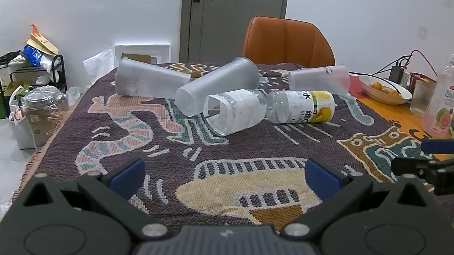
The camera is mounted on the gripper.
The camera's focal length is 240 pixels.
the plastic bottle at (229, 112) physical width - 6.7 cm.
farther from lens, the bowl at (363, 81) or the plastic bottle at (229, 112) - The bowl.
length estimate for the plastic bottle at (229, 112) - 11.2 cm.
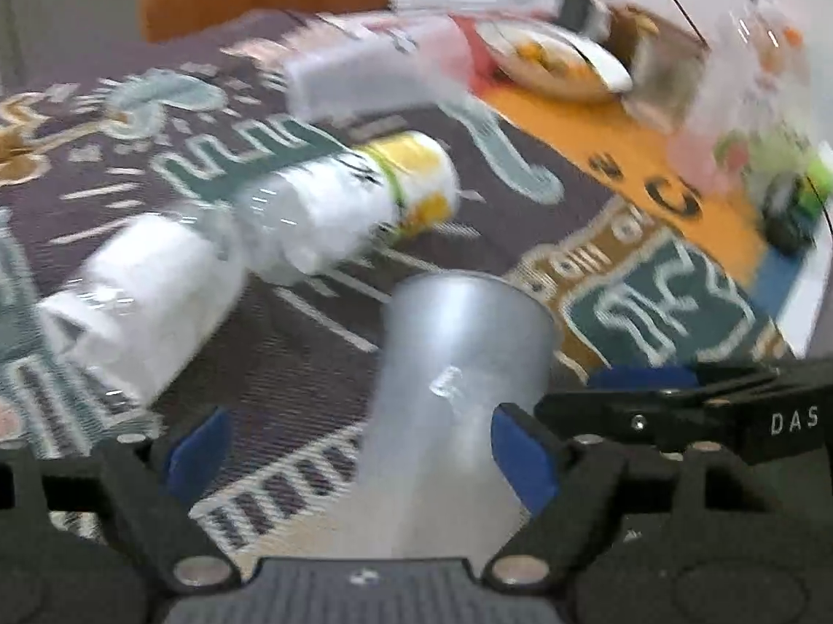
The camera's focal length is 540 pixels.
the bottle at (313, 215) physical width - 5.8 cm.
